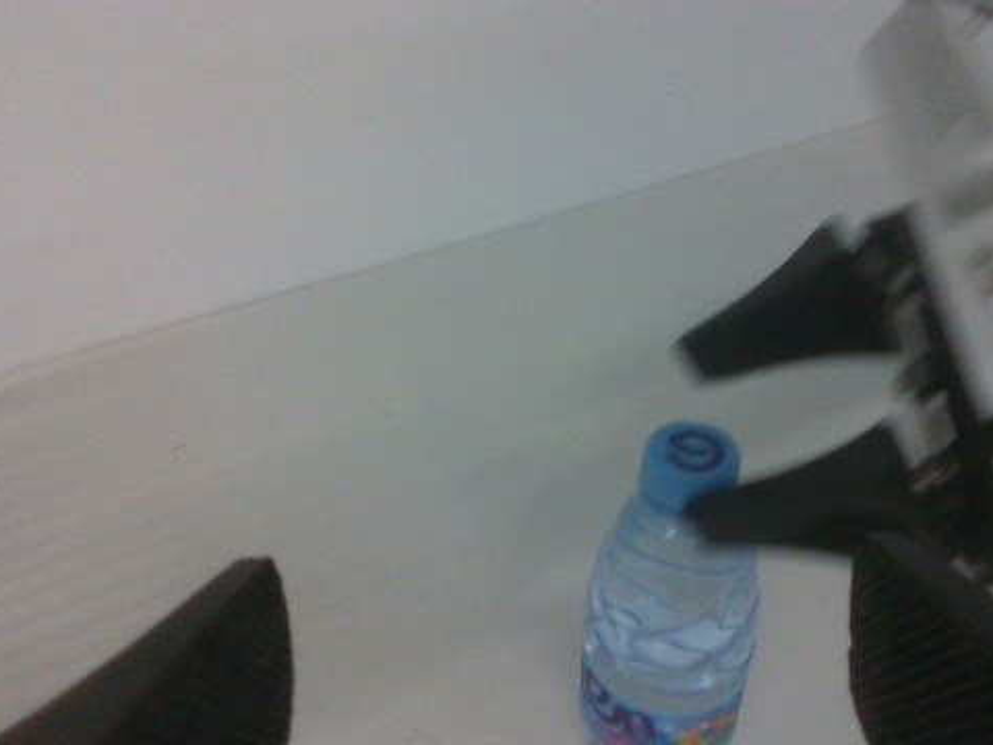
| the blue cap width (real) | 3 centimetres |
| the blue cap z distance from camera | 30 centimetres |
